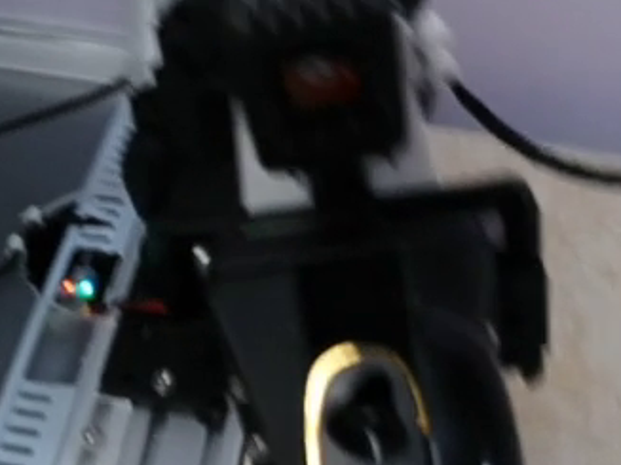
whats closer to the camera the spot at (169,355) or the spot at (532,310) The spot at (532,310).
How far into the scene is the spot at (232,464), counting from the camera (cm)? 48.5 cm.
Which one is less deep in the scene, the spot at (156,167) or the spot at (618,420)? The spot at (156,167).
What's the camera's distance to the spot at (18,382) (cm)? 50.3 cm.
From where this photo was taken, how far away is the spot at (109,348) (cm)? 52.3 cm.
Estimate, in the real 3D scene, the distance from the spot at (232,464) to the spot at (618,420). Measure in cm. 21.6 cm.
